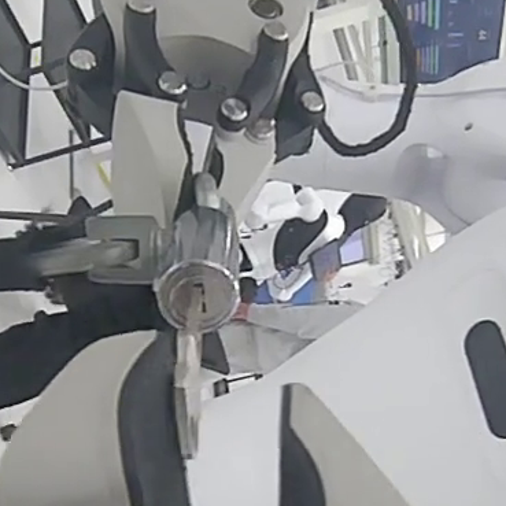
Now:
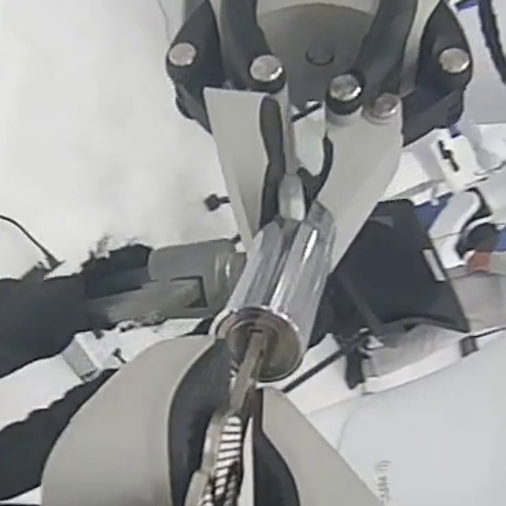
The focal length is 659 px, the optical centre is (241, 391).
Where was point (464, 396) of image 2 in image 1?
[246, 416]
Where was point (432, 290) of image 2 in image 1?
hidden
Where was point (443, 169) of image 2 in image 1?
hidden
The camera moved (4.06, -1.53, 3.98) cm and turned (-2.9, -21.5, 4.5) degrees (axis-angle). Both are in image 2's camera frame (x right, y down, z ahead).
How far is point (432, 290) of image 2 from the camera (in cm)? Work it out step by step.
In image 1: hidden, so can't triangulate
Depth by eye ≈ 184.6 cm
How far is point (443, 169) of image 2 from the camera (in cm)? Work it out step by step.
In image 1: hidden, so can't triangulate
Depth by eye ≈ 302.3 cm
